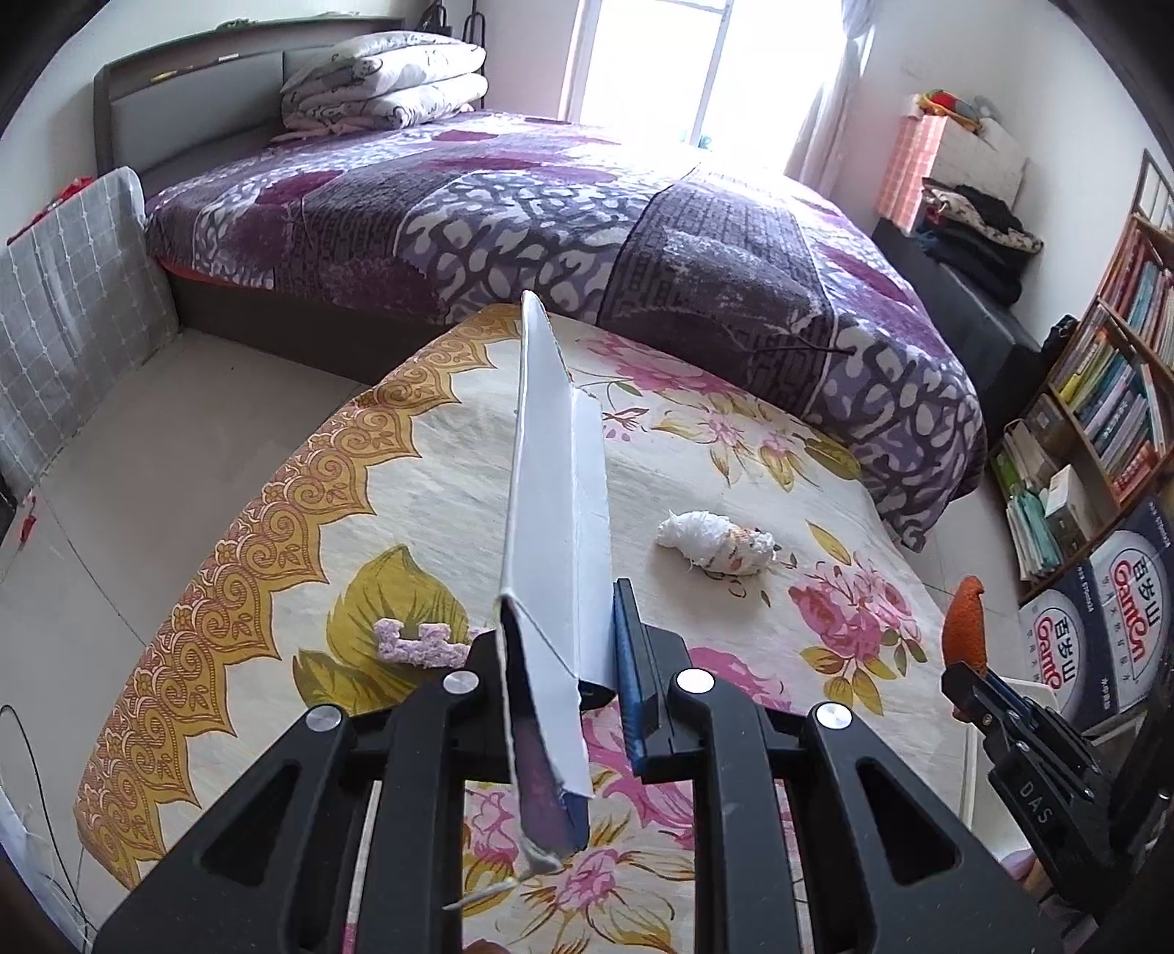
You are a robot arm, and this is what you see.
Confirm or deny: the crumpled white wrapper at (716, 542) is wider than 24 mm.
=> Yep.
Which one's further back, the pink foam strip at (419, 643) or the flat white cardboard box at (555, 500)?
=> pink foam strip
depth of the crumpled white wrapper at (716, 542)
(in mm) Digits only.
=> 296
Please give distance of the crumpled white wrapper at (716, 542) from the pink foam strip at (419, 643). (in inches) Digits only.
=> 7.9
